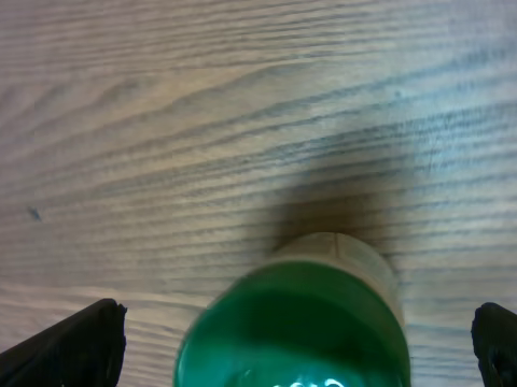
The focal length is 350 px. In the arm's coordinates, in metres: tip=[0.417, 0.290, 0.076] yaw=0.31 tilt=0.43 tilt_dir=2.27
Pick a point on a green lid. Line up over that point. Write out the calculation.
Green lid: pixel (299, 329)
Spot straight below the gripper: (306, 320)
Error right in the picture: about -0.001 m
Error up in the picture: about 0.001 m
Picture right, in the arm's axes = (cos(yaw), sin(yaw)) = (cos(0.31), sin(0.31)) = (0.952, 0.305)
Picture up, in the arm's axes = (-sin(yaw), cos(yaw)) = (-0.305, 0.952)
Move = error right * picture right + error up * picture up = -0.001 * (0.952, 0.305) + 0.001 * (-0.305, 0.952) = (-0.001, 0.001) m
New position = tip + move = (0.417, 0.290) + (-0.001, 0.001) = (0.416, 0.291) m
Distance to move = sqrt((-0.001)^2 + 0.001^2) = 0.001 m
Lined up to begin with (within 0.02 m)? 0.001 < 0.02, so yes
